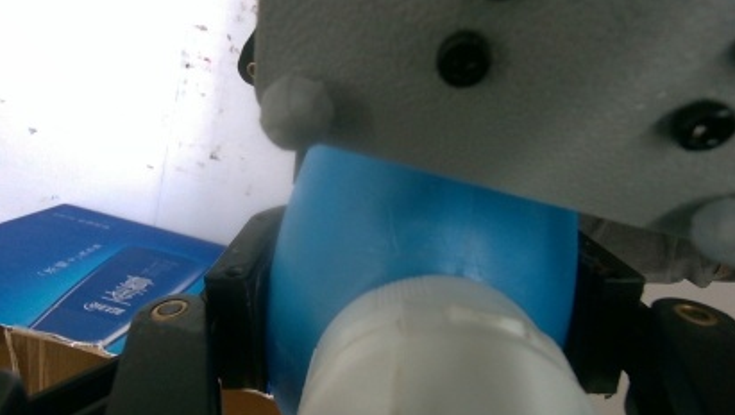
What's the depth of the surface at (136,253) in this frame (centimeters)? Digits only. 30
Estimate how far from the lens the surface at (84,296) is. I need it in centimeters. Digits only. 24
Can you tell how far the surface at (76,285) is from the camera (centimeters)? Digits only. 24
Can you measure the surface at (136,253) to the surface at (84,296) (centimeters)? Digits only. 7
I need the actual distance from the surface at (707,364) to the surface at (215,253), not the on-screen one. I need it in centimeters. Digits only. 34
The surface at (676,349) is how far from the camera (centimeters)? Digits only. 6
